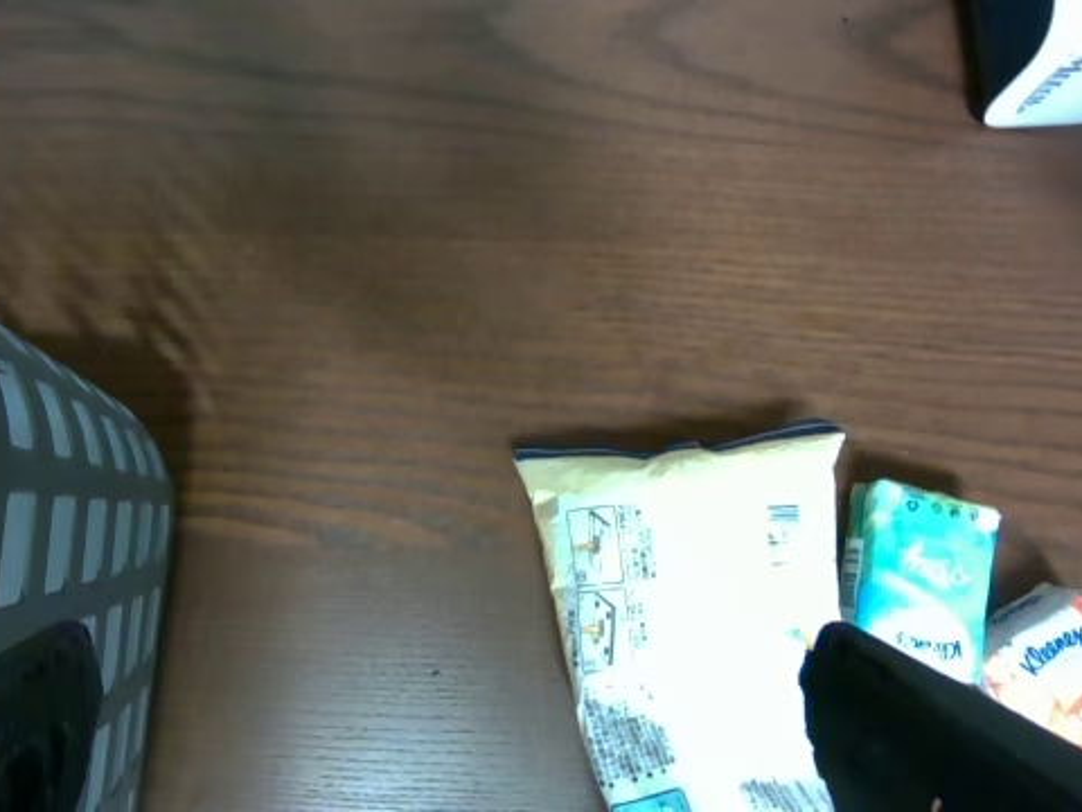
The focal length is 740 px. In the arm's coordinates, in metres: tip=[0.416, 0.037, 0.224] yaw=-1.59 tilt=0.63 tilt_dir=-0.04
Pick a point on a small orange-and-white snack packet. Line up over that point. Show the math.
Small orange-and-white snack packet: pixel (1062, 675)
Spot straight below the gripper: (432, 573)
Offset right in the picture ≈ 0.253 m
Offset up in the picture ≈ -0.036 m
Picture right, in the arm's axes = (cos(yaw), sin(yaw)) = (cos(-1.59), sin(-1.59)) = (-0.019, -1.000)
Picture up, in the arm's axes = (-sin(yaw), cos(yaw)) = (1.000, -0.019)
Move = offset right * picture right + offset up * picture up = 0.253 * (-0.019, -1.000) + (-0.036) * (1.000, -0.019) = (-0.041, -0.252) m
New position = tip + move = (0.416, 0.037) + (-0.041, -0.252) = (0.375, -0.215) m
Distance to move = sqrt((-0.041)^2 + (-0.252)^2) = 0.255 m
Lined up already (within 0.02 m)? 0.255 >= 0.02, so no
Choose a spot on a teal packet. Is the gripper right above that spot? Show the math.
Teal packet: pixel (918, 562)
Spot straight below the gripper: (432, 573)
Offset right in the picture ≈ 0.197 m
Offset up in the picture ≈ 0.008 m
Picture right, in the arm's axes = (cos(yaw), sin(yaw)) = (cos(-1.59), sin(-1.59)) = (-0.019, -1.000)
Picture up, in the arm's axes = (-sin(yaw), cos(yaw)) = (1.000, -0.019)
Move = offset right * picture right + offset up * picture up = 0.197 * (-0.019, -1.000) + 0.008 * (1.000, -0.019) = (0.004, -0.197) m
New position = tip + move = (0.416, 0.037) + (0.004, -0.197) = (0.420, -0.160) m
Distance to move = sqrt(0.004^2 + (-0.197)^2) = 0.197 m
Lined up (within 0.02 m)? 0.197 >= 0.02, so no
